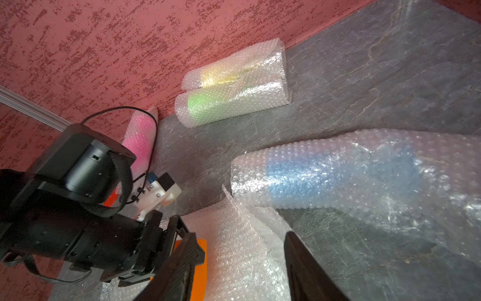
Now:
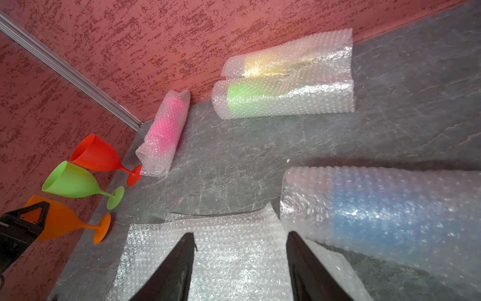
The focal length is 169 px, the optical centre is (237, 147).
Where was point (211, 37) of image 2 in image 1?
[167, 56]
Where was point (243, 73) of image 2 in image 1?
[200, 84]
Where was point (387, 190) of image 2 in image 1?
[300, 155]
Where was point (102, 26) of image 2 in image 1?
[58, 59]
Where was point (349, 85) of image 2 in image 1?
[279, 83]
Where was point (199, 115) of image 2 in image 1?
[168, 128]
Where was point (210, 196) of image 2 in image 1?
[183, 197]
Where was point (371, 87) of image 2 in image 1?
[302, 82]
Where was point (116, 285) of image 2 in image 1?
[103, 299]
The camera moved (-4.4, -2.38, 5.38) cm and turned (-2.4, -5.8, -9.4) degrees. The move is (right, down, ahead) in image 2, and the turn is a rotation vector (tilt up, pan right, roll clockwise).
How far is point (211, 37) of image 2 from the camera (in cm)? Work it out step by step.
In image 1: (167, 56)
Lens distortion: small, but non-square pixels can throw off triangulation
Depth ≈ 46.9 cm
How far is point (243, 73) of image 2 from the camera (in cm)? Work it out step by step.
In image 1: (200, 84)
Lens distortion: small, but non-square pixels can throw off triangulation
Depth ≈ 44.7 cm
